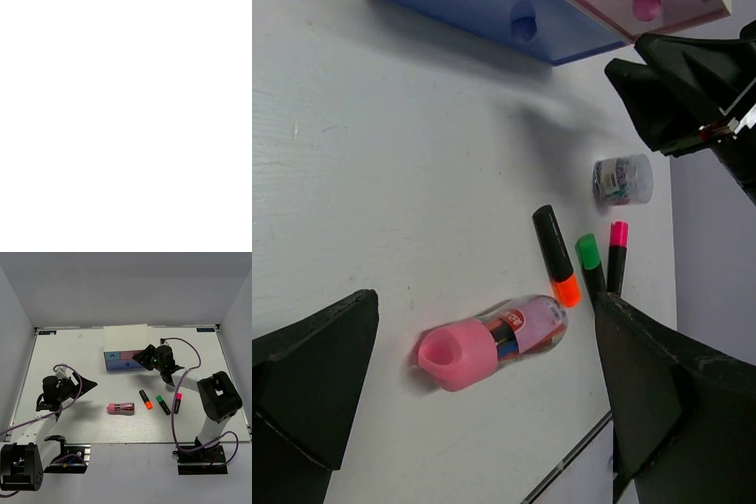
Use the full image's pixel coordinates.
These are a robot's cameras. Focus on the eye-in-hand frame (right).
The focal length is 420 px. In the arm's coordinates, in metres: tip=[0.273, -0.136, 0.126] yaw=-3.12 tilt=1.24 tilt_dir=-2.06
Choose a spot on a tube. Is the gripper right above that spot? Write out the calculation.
Tube: pixel (491, 339)
Spot straight below the gripper: (311, 297)
Error right in the picture ~ 0.104 m
Error up in the picture ~ -0.028 m
Picture right, in the arm's axes = (cos(yaw), sin(yaw)) = (cos(-3.12), sin(-3.12)) = (-1.000, -0.022)
Picture up, in the arm's axes = (-sin(yaw), cos(yaw)) = (0.022, -1.000)
Move = error right * picture right + error up * picture up = 0.104 * (-1.000, -0.022) + (-0.028) * (0.022, -1.000) = (-0.105, 0.026) m
Goal = tip + move = (0.273, -0.136) + (-0.105, 0.026) = (0.168, -0.110) m
Length of the move = sqrt((-0.105)**2 + 0.026**2) = 0.108 m
Lined up (within 0.02 m)? 0.108 >= 0.02, so no
